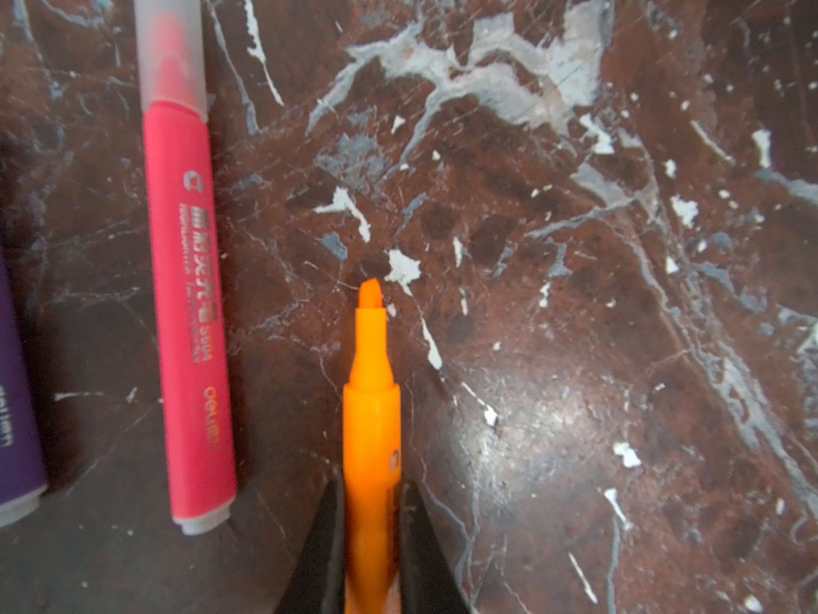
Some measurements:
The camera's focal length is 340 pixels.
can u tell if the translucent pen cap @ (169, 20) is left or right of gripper The translucent pen cap @ (169, 20)? left.
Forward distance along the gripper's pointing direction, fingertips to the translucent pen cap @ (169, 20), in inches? It's 1.8 in.
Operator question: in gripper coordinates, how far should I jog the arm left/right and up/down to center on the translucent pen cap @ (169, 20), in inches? The gripper should go 2.1 in left and 4.3 in up.
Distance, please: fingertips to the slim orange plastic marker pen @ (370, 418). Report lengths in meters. I estimate 0.028 m.
